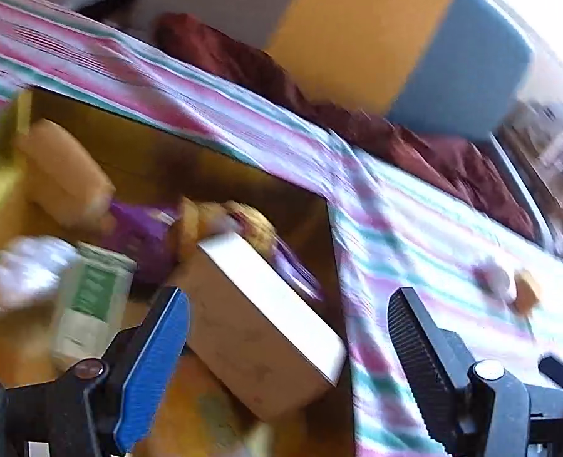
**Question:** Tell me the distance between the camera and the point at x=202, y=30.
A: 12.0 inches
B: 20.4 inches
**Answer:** B: 20.4 inches

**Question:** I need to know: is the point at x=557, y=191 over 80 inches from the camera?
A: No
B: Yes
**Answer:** A: No

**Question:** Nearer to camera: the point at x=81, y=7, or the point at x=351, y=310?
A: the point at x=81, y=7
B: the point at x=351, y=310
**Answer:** B: the point at x=351, y=310

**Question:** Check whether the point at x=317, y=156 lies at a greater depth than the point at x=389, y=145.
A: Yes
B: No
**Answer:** B: No

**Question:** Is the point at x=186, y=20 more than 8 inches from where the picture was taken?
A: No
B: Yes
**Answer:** B: Yes

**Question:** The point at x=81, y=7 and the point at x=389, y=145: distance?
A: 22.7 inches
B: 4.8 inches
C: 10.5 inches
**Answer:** A: 22.7 inches

